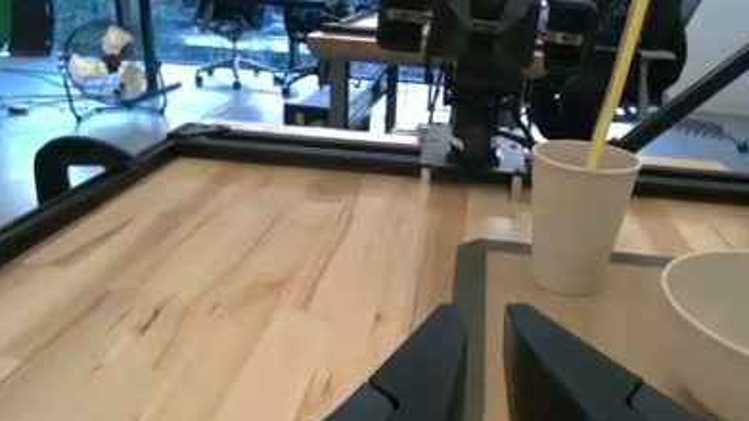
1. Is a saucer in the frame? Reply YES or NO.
NO.
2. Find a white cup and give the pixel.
x=581, y=222
